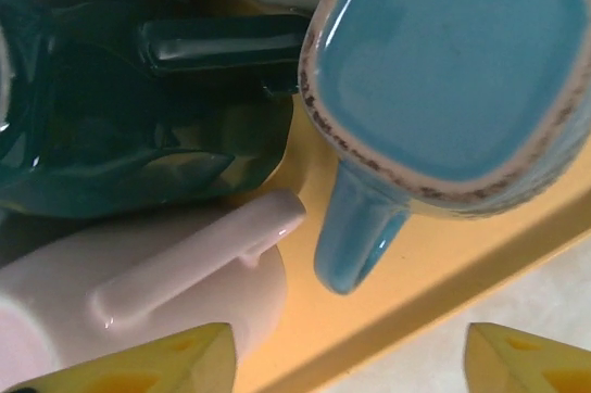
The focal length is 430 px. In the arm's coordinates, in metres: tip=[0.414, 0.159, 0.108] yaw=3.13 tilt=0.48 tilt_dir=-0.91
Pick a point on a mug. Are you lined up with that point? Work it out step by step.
Mug: pixel (454, 63)
Where the gripper would land: (418, 248)
Gap right in the image ~ 0.022 m
Gap up in the image ~ 0.057 m
Image right, in the arm's axes = (cos(yaw), sin(yaw)) = (cos(3.13), sin(3.13)) = (-1.000, 0.012)
Image up, in the arm's axes = (-sin(yaw), cos(yaw)) = (-0.012, -1.000)
Move = gap right * image right + gap up * image up = 0.022 * (-1.000, 0.012) + 0.057 * (-0.012, -1.000) = (-0.023, -0.057) m
Goal = tip + move = (0.414, 0.159) + (-0.023, -0.057) = (0.391, 0.102) m
Length of the move = sqrt((-0.023)**2 + (-0.057)**2) = 0.061 m
Lined up (within 0.02 m)? 0.061 >= 0.02, so no
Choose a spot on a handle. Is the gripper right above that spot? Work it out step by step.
Handle: pixel (242, 235)
Where the gripper would land: (418, 248)
Gap right in the image ~ -0.051 m
Gap up in the image ~ 0.013 m
Image right, in the arm's axes = (cos(yaw), sin(yaw)) = (cos(3.13), sin(3.13)) = (-1.000, 0.012)
Image up, in the arm's axes = (-sin(yaw), cos(yaw)) = (-0.012, -1.000)
Move = gap right * image right + gap up * image up = -0.051 * (-1.000, 0.012) + 0.013 * (-0.012, -1.000) = (0.051, -0.014) m
Goal = tip + move = (0.414, 0.159) + (0.051, -0.014) = (0.465, 0.145) m
Length of the move = sqrt(0.051**2 + (-0.014)**2) = 0.053 m
Lined up (within 0.02 m)? 0.053 >= 0.02, so no
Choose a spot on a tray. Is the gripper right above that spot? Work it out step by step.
Tray: pixel (440, 264)
Where the gripper would land: (418, 248)
Gap right in the image ~ 0.010 m
Gap up in the image ~ -0.007 m
Image right, in the arm's axes = (cos(yaw), sin(yaw)) = (cos(3.13), sin(3.13)) = (-1.000, 0.012)
Image up, in the arm's axes = (-sin(yaw), cos(yaw)) = (-0.012, -1.000)
Move = gap right * image right + gap up * image up = 0.010 * (-1.000, 0.012) + (-0.007) * (-0.012, -1.000) = (-0.010, 0.007) m
Goal = tip + move = (0.414, 0.159) + (-0.010, 0.007) = (0.404, 0.166) m
Length of the move = sqrt((-0.010)**2 + 0.007**2) = 0.012 m
Lined up (within 0.02 m)? 0.012 < 0.02, so yes
